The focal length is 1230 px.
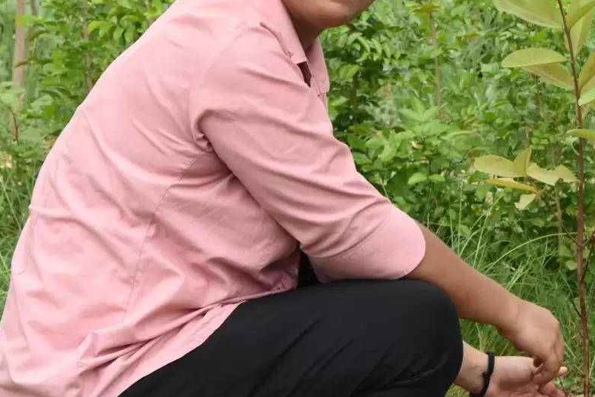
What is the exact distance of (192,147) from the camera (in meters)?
2.03

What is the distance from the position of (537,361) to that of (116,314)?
2.60 feet

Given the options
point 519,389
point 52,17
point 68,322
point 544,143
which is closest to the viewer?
point 68,322

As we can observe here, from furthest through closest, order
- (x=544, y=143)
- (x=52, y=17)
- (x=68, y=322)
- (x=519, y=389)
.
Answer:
(x=52, y=17), (x=544, y=143), (x=519, y=389), (x=68, y=322)

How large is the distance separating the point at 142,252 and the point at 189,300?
12cm

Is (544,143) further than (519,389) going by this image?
Yes

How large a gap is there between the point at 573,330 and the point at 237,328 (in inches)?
48.6

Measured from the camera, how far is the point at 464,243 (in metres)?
3.19

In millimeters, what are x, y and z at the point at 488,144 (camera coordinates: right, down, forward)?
(498, -140, 3194)

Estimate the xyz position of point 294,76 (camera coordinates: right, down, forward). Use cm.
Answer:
(-1, -20, 204)

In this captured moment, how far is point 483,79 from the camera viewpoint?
11.0 ft

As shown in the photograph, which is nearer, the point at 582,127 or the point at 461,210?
the point at 582,127

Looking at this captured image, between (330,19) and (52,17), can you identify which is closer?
(330,19)

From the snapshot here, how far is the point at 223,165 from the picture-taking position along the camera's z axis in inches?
81.7

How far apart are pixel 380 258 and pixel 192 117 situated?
1.31ft

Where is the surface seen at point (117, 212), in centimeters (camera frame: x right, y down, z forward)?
(-30, 2, 204)

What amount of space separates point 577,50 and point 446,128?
0.82 metres

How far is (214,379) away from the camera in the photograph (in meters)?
2.07

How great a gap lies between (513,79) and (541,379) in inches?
38.7

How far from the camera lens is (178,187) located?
203 cm

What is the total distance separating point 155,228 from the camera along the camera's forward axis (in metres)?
2.04

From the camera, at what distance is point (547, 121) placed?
3.06 meters

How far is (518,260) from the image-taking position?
10.6 feet
